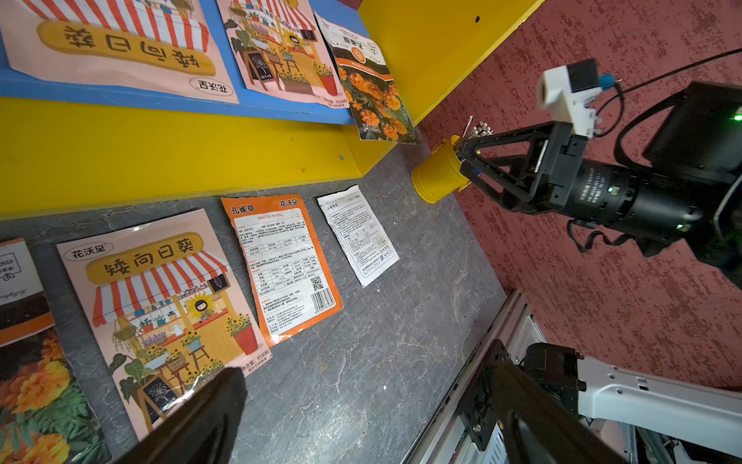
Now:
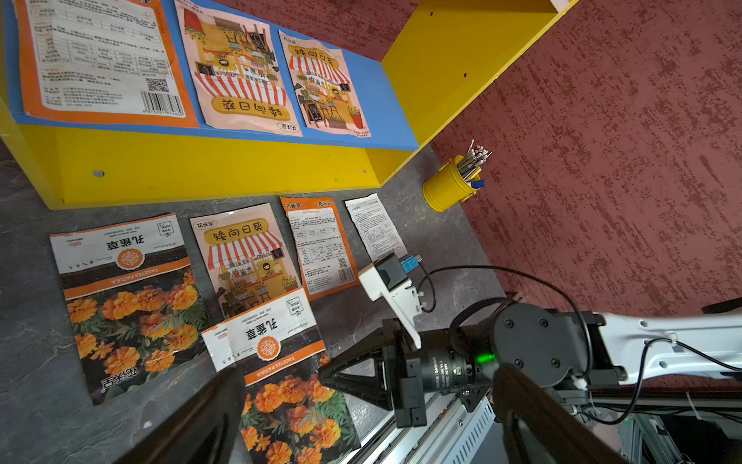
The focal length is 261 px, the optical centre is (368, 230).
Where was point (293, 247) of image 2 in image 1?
[244, 270]
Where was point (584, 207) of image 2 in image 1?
hidden
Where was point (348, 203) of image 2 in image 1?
[322, 200]
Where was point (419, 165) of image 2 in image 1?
[407, 149]
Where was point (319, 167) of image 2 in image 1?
[280, 153]
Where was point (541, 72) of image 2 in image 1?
[548, 32]
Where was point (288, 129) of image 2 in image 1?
[212, 91]
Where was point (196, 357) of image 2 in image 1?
out of view
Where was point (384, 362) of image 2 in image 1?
moved
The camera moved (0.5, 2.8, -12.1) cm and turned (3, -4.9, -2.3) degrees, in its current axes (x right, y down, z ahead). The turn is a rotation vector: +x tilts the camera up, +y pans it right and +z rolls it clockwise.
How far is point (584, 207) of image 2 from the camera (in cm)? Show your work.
In image 1: hidden, so can't triangulate
Depth by eye: about 63.7 cm
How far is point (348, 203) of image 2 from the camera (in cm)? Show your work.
In image 1: (322, 200)
Lens distortion: small
Without the rotation = (322, 200) rotated by (-3, 4.9, 2.3) degrees = (346, 213)
Shift in y = 213 - 203 = 10 px
Pixels from centre = 213 - 230 = -17 px
Depth = (focal length * move down - pixels from centre * move ahead) / shift = (261 * 2.8 - (-17) * (-12.1)) / 10 = (730.8 - 205.7) / 10 = 525.1 / 10 = 52.5 cm
